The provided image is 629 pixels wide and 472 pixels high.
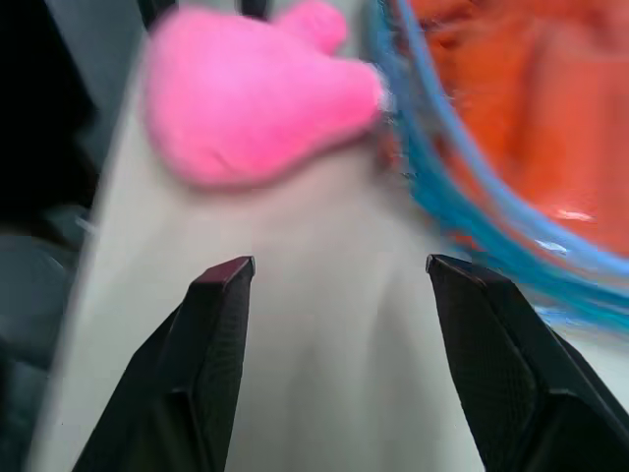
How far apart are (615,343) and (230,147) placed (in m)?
0.138

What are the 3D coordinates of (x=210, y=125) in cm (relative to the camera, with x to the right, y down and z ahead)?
(-3.3, -3.7, 13.1)

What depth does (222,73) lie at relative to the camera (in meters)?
0.130

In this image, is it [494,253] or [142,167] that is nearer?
[494,253]

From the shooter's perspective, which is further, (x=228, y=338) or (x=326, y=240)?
(x=326, y=240)

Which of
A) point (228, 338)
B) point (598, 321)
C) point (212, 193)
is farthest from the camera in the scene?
point (212, 193)

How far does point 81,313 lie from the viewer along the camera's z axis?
0.415ft

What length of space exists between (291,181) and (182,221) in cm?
4.5

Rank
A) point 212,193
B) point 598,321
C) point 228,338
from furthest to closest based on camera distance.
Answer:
point 212,193 > point 598,321 > point 228,338

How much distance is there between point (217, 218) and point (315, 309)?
0.052 metres

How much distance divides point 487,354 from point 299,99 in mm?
102

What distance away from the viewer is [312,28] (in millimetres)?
164

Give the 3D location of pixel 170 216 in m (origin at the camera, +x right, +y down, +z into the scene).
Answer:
(-0.053, -0.007, 0.147)

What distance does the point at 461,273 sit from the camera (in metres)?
0.083

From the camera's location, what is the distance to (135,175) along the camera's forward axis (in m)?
0.158

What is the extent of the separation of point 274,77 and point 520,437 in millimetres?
122

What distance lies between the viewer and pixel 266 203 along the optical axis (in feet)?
0.494

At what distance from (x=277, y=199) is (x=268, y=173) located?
11 millimetres

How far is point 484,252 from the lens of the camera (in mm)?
128

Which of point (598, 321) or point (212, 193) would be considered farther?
point (212, 193)

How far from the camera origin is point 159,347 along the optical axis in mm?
64

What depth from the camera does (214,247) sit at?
139 millimetres

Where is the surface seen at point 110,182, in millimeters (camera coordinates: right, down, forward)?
(-80, -22, 156)
